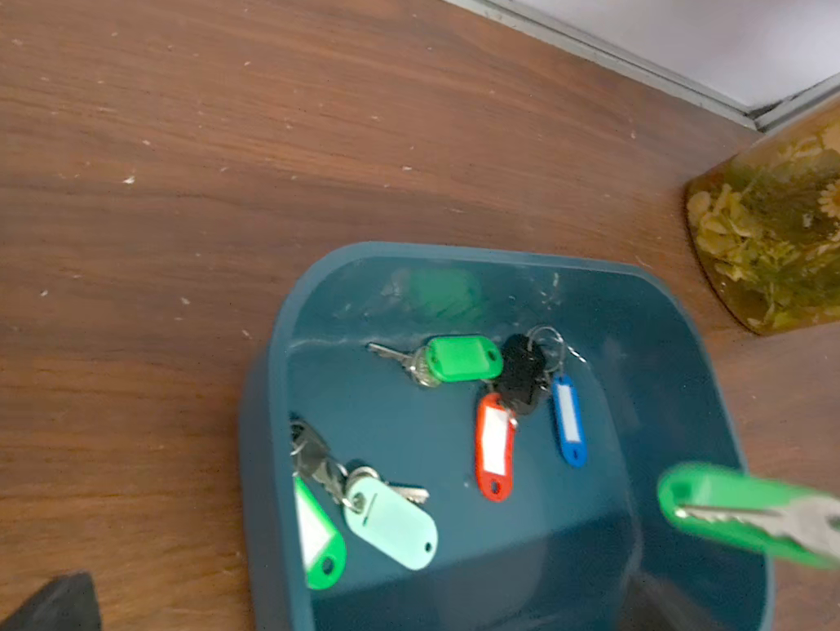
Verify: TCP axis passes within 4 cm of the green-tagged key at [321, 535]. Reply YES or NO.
NO
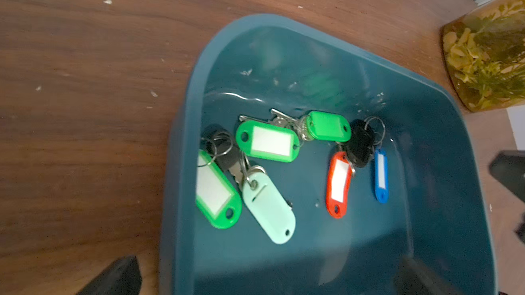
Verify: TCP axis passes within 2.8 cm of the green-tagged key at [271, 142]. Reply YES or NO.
YES
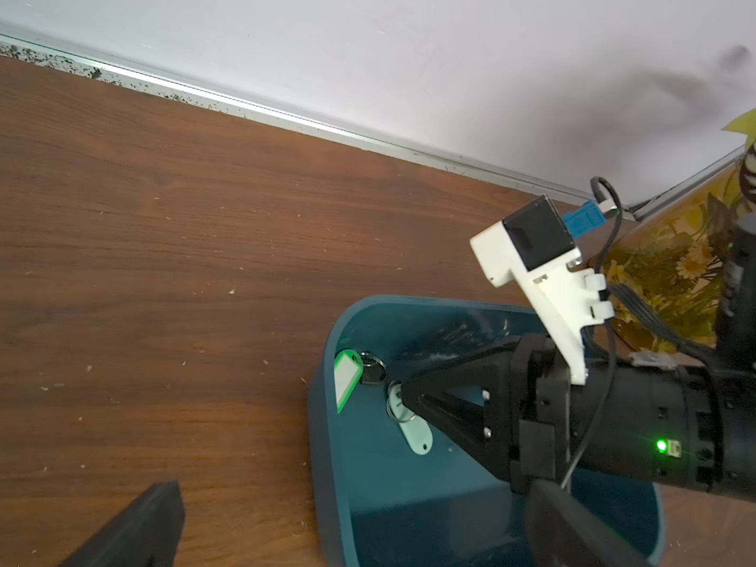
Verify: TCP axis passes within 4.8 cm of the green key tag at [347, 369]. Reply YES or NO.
NO
